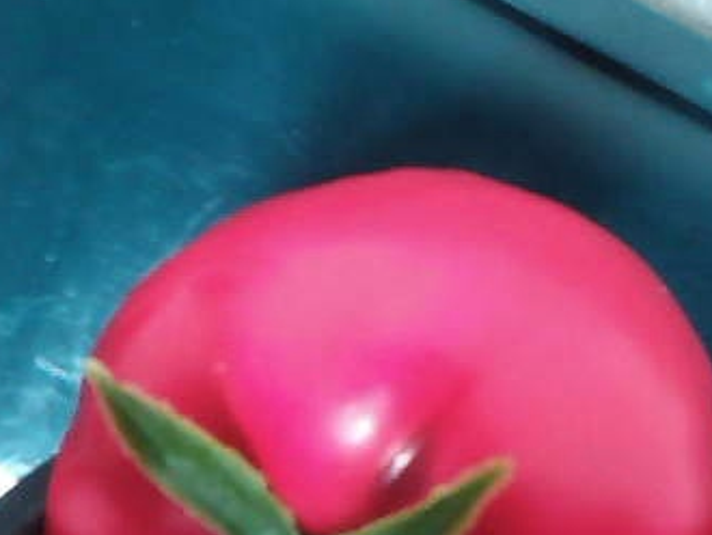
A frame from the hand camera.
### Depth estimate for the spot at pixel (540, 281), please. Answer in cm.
Depth: 8.9 centimeters.

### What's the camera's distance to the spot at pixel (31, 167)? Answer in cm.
Its depth is about 14.6 centimeters.

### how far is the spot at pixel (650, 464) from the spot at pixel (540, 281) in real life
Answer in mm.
Roughly 19 millimeters.

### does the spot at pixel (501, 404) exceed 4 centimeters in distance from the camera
Yes.

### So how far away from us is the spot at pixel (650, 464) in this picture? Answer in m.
About 0.085 meters.

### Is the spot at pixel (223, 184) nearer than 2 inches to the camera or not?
No.

